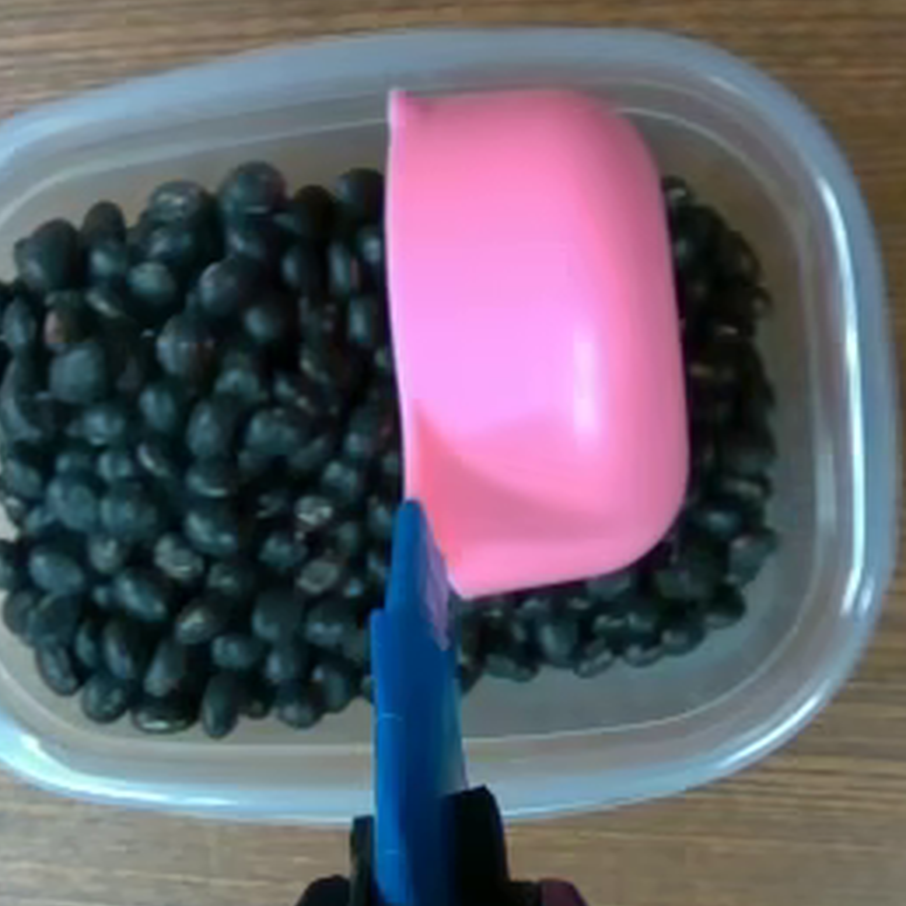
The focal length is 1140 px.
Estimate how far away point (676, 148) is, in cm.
18.0
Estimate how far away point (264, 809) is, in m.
0.185
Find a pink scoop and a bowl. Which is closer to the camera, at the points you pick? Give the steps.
Pink scoop: pixel (536, 309), depth ≈ 13.6 cm
Bowl: pixel (620, 736), depth ≈ 17.8 cm
Depths: 13.6 < 17.8
Answer: pink scoop
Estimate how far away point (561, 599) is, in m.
0.209
